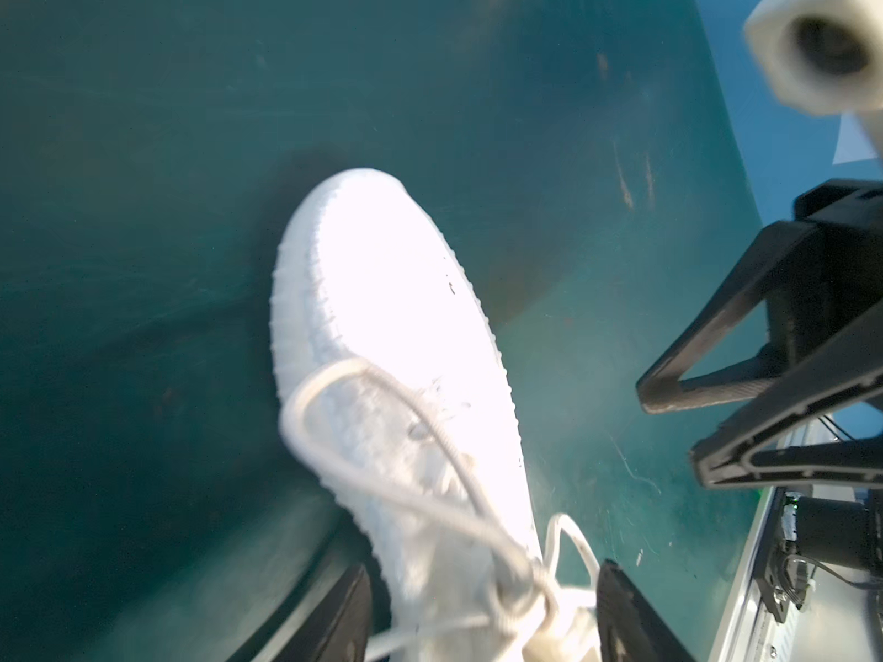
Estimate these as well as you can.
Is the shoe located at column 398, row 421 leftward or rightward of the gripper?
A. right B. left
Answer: B
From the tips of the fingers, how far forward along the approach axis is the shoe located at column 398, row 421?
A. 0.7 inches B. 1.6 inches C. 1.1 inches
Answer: B
